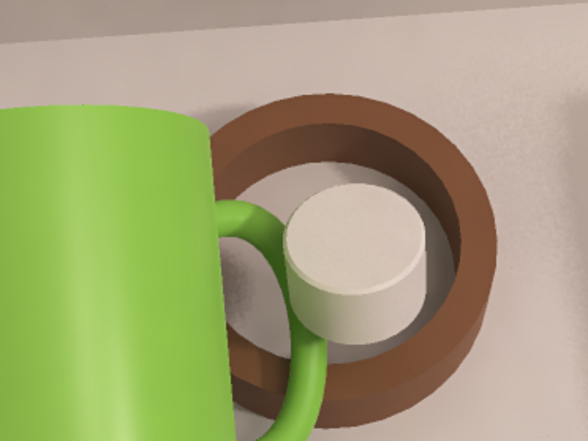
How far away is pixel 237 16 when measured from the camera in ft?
1.576

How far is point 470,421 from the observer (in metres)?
0.425

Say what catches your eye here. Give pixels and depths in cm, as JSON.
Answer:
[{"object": "mug", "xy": [67, 337], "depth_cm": 32.5}, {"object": "cylinder", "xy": [356, 263], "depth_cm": 37.1}]

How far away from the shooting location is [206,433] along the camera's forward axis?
34.1cm

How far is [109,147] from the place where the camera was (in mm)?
336

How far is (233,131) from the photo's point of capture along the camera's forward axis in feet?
1.447

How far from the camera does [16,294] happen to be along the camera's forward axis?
0.326 metres

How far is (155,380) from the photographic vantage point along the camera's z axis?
13.07 inches
